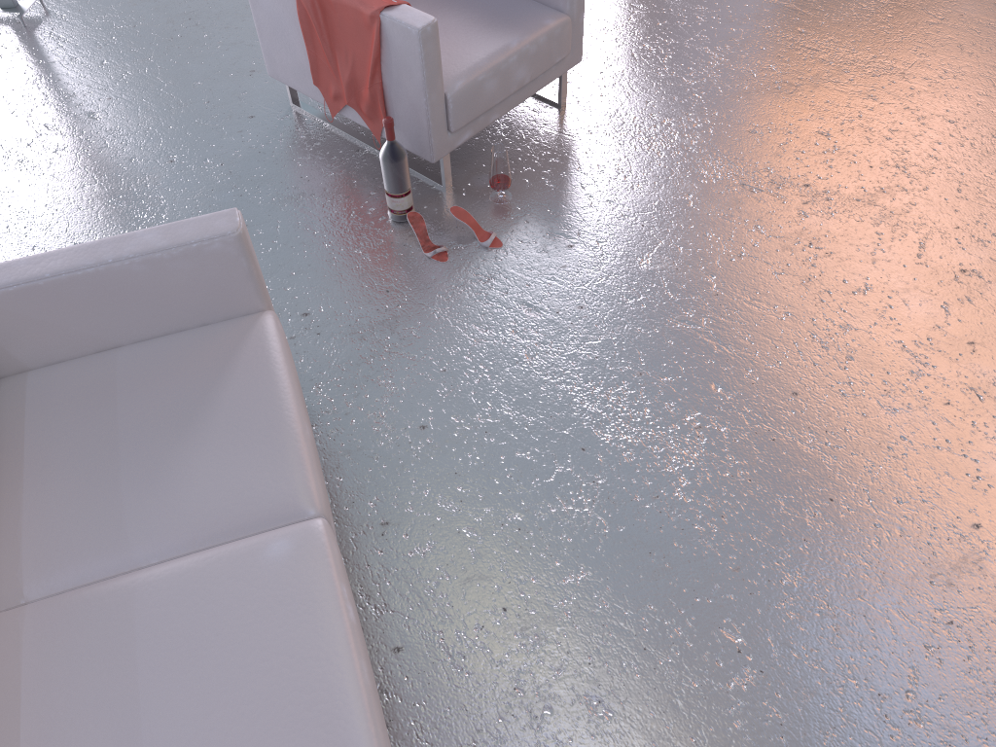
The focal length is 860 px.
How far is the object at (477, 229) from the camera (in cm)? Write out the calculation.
Opposite edges: (455, 205), (497, 248)
Actual span ~ 22.8 cm
Span in pixels = sqrt((497 - 455)**2 + (248 - 205)**2) = 60 px
Distance from the camera = focal length * actual span / span in pixels = 860 * 22.8 / 60 = 326.8 cm
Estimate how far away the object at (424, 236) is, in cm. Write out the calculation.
Opposite edges: (408, 212), (446, 261)
Actual span ~ 23.1 cm
Span in pixels = sqrt((446 - 408)**2 + (261 - 212)**2) = 62 px
Distance from the camera = focal length * actual span / span in pixels = 860 * 23.1 / 62 = 320.4 cm
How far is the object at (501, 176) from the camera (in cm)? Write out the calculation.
Opposite edges: (500, 142), (500, 203)
Actual span ~ 23.5 cm
Span in pixels = 203 - 142 = 61 px
Distance from the camera = focal length * actual span / span in pixels = 860 * 23.5 / 61 = 331.3 cm
